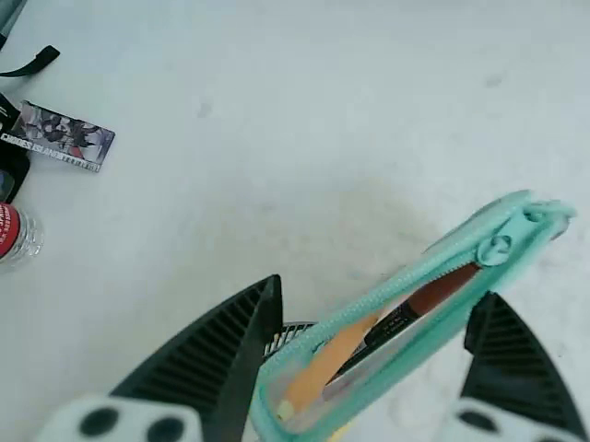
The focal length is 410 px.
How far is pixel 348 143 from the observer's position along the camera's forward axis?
402 mm

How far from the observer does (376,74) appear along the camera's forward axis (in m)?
0.421

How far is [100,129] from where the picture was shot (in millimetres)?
465

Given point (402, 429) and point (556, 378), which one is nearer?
point (556, 378)

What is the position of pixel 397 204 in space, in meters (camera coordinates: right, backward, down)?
(0.083, -0.368, -0.015)

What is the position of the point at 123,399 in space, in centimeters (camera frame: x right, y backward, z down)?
(-3.3, -7.6, 3.2)

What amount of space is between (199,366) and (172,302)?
31.5cm

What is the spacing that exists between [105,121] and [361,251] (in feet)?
1.087

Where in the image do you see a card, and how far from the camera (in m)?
[61, 135], 0.450 m

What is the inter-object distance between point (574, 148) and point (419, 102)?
13.6 cm

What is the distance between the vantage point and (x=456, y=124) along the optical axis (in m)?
0.382

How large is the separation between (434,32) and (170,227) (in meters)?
0.329

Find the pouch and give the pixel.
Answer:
(405, 304)

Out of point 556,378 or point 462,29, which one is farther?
point 462,29

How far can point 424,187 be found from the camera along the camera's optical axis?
0.369 meters

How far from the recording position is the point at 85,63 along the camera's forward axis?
1.687 ft

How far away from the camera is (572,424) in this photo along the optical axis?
0.074m

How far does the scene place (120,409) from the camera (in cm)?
7.3

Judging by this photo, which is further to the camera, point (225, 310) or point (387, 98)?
point (387, 98)
